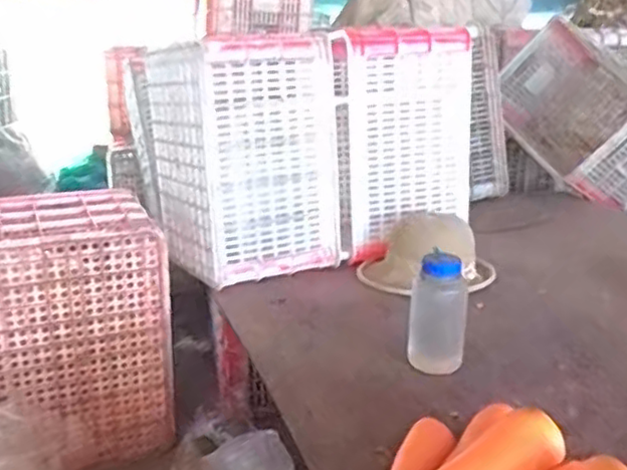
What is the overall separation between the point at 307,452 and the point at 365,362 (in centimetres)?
19.4

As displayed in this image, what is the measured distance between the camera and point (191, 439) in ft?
4.444

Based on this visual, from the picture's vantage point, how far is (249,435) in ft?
3.776

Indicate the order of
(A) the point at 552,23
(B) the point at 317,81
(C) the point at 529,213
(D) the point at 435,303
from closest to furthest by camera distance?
(D) the point at 435,303
(B) the point at 317,81
(C) the point at 529,213
(A) the point at 552,23

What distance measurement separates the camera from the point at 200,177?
1.304 m

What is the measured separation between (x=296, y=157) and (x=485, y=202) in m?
0.717

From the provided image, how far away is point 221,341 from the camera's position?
1441mm

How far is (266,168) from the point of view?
1322mm

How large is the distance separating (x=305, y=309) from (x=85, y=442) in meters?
0.500

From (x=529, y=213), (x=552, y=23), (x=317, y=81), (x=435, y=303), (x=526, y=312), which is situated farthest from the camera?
(x=552, y=23)

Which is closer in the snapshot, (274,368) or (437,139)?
(274,368)

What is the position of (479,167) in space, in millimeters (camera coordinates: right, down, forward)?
(440, -181, 1799)

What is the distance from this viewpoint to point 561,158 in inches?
82.24

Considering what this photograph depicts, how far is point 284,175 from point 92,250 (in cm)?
40.4

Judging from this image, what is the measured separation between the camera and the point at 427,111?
1424 millimetres

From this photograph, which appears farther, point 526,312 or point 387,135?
point 387,135

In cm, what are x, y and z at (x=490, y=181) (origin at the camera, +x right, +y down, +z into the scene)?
(47.4, -14.5, 181.8)

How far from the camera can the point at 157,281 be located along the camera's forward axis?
4.062 ft

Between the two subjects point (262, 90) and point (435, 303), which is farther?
point (262, 90)

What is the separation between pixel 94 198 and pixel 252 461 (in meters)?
0.625

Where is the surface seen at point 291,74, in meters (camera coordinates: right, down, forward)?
(-0.043, -0.311, 1.293)

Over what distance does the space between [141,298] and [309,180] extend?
414 mm

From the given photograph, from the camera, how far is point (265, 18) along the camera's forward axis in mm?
2073
